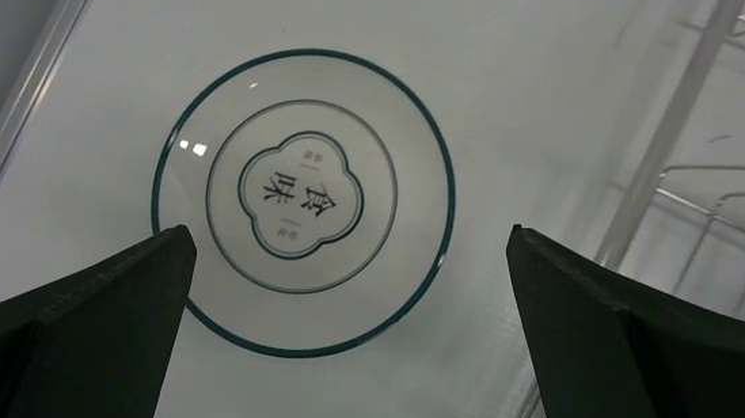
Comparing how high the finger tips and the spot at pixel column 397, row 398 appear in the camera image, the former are higher.
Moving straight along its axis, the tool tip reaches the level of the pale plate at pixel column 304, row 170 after 13.2 cm.
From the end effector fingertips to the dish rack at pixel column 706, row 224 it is 24.6 cm.
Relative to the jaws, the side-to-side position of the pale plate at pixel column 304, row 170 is 3.3 cm left.
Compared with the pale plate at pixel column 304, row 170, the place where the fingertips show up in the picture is lower.
